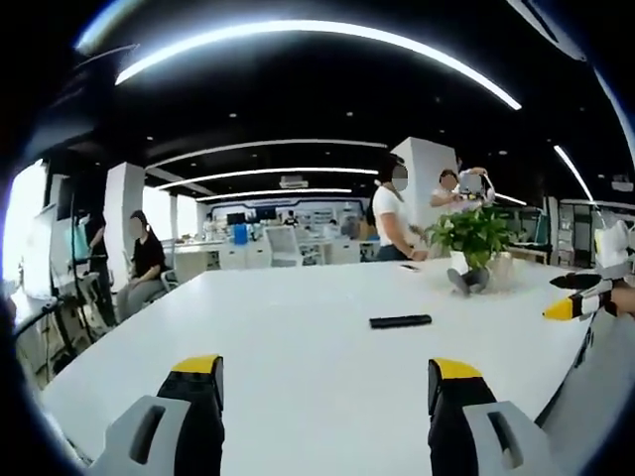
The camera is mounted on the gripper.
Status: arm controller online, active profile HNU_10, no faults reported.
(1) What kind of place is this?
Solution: An open-plan office or workspace.
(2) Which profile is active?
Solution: HNU_10
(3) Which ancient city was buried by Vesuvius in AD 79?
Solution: Pompeii
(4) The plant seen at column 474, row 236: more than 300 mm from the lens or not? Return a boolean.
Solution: True
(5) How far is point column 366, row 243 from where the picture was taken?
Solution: 2833 mm.
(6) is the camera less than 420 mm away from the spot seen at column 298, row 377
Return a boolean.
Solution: True
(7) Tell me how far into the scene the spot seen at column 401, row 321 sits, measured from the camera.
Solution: 444 mm.
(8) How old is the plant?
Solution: I can't tell the plant's age from a photo.
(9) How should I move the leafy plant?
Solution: Hold it by its pot, keeping it upright.
